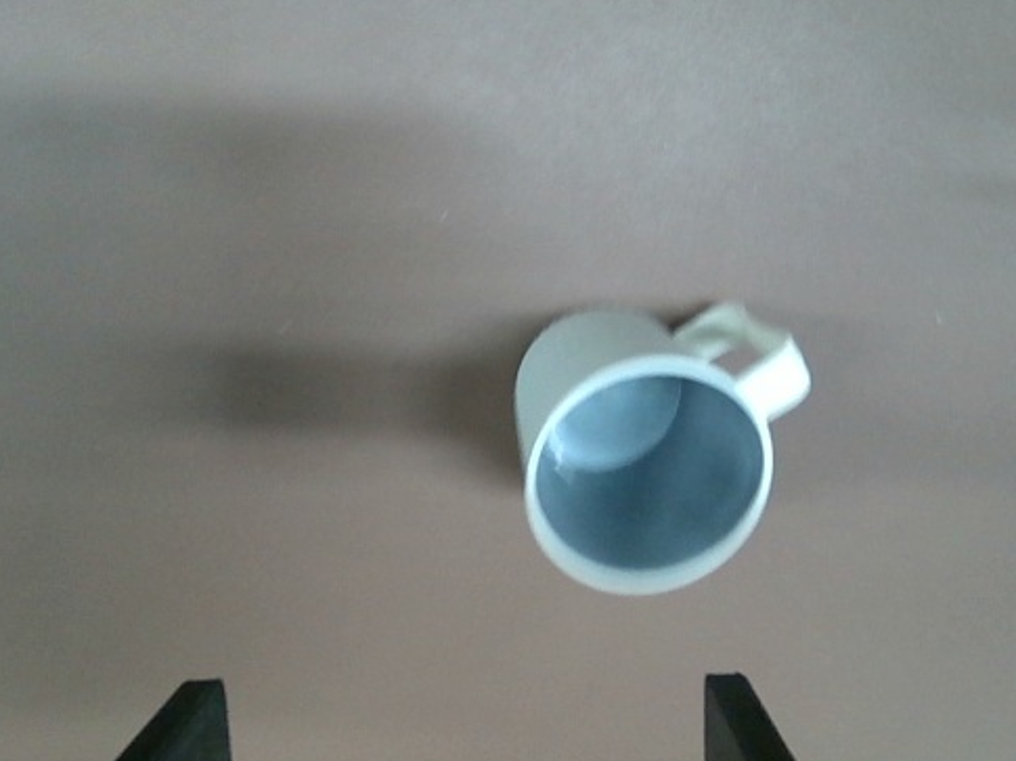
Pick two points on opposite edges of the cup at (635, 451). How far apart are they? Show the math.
Real span ≈ 8.3 cm
Endpoints: (522, 457), (769, 445)
Apparent span = sqrt((769 - 522)^2 + (457 - 445)^2) = 247 px
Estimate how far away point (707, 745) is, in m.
0.147
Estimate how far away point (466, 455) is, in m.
0.367
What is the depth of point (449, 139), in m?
0.321
